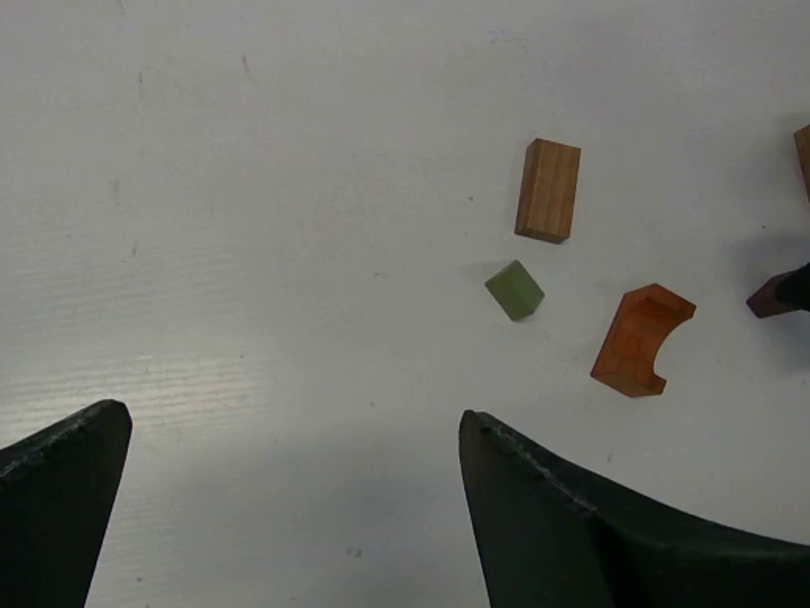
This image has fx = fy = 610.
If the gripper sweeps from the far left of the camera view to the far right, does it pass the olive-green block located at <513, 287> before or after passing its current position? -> after
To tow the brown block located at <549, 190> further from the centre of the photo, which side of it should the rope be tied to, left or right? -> right
